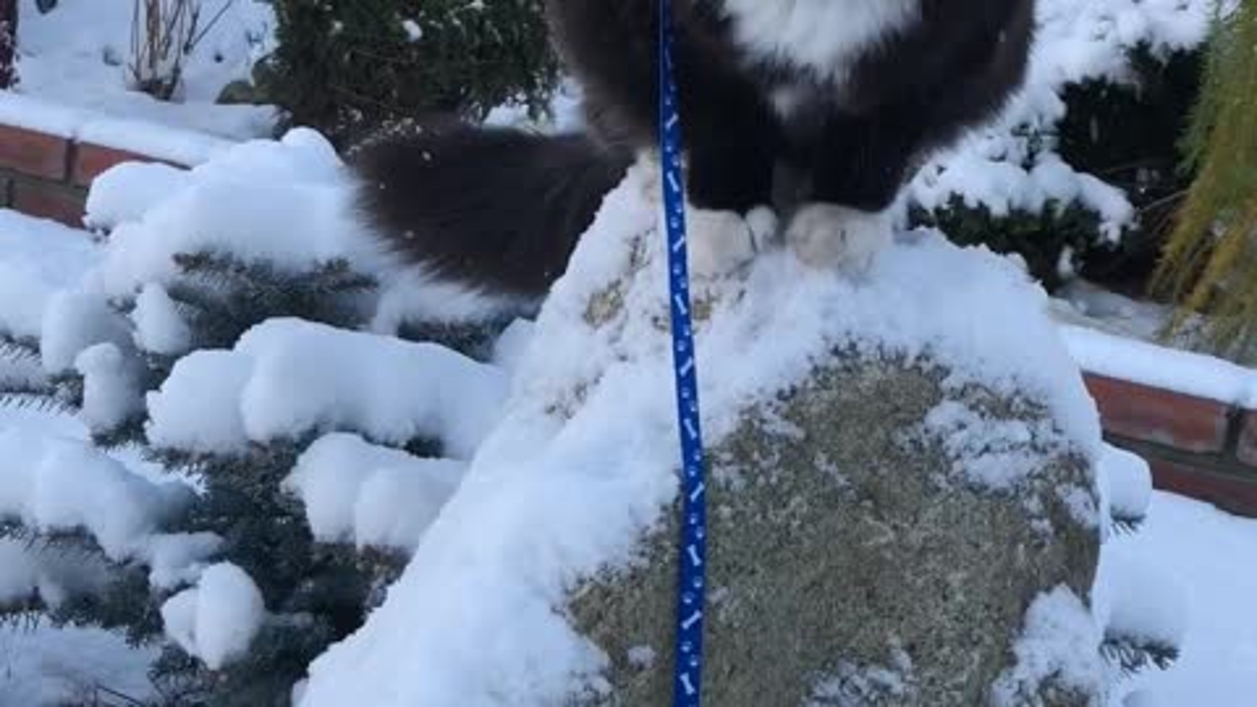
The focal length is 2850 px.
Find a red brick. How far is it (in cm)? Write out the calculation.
Pixel: (1158, 415)
Endpoints: (1088, 388), (1224, 433)
Apparent size = sqrt((1224 - 1088)^2 + (433 - 388)^2) = 143 px
True size ≈ 20.0 cm
Distance = focal length * true size / apparent size = 2850 * 20.0 / 143 = 398.6 cm
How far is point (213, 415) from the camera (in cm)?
276.7
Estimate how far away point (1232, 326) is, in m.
4.257
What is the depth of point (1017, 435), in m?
2.609
